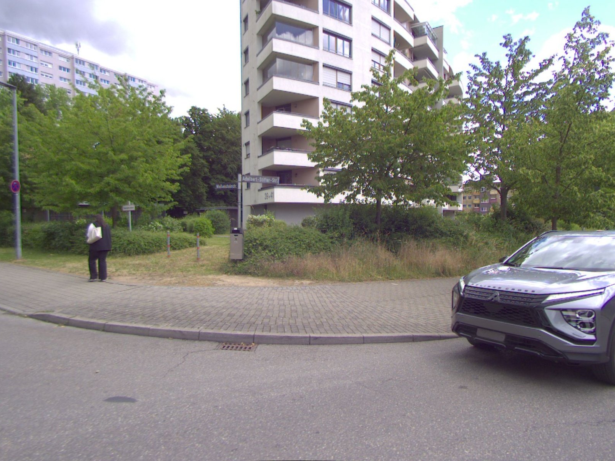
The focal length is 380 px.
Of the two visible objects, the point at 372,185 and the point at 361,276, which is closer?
the point at 361,276

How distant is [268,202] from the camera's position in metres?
31.6

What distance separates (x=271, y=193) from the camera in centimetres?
2908

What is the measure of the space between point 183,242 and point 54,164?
5.51 meters

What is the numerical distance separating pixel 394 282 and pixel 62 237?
13.0 metres

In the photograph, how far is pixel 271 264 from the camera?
10239 mm

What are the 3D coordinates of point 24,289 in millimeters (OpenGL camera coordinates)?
(-6382, -1289, -8407)

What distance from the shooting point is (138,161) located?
13.9m

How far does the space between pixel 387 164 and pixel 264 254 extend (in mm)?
5522

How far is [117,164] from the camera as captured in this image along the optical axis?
1512 centimetres

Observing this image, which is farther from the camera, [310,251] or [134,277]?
[310,251]

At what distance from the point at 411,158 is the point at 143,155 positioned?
11010mm

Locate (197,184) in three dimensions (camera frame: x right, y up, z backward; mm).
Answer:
(-15749, 6366, -54078)

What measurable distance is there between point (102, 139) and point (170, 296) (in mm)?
10272

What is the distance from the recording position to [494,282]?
4893 millimetres

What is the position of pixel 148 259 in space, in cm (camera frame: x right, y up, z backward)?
(-528, -91, -1246)

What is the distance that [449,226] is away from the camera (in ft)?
47.3

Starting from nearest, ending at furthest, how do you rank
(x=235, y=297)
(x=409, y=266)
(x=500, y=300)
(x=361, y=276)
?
1. (x=500, y=300)
2. (x=235, y=297)
3. (x=361, y=276)
4. (x=409, y=266)

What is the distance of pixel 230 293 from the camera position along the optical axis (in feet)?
25.4

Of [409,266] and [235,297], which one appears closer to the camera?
[235,297]

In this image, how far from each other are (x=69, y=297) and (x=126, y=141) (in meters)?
9.46

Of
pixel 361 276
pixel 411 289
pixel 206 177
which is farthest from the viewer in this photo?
pixel 206 177

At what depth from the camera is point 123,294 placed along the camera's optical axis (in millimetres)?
7634
